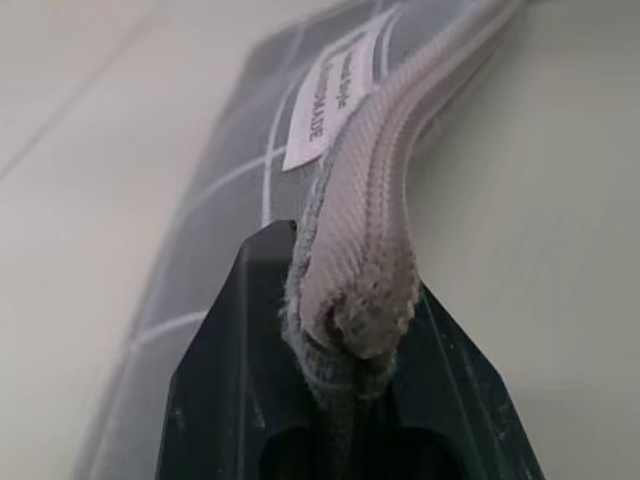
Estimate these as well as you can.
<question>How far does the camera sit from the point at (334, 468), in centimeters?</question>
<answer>6.5</answer>
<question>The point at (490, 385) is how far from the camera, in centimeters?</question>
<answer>6.6</answer>
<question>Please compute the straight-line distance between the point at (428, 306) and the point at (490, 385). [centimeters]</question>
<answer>1.0</answer>
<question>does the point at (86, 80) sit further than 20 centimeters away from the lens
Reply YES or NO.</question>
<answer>YES</answer>
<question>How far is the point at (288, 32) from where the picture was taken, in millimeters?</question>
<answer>259</answer>
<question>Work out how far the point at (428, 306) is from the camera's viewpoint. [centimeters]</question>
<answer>7.1</answer>
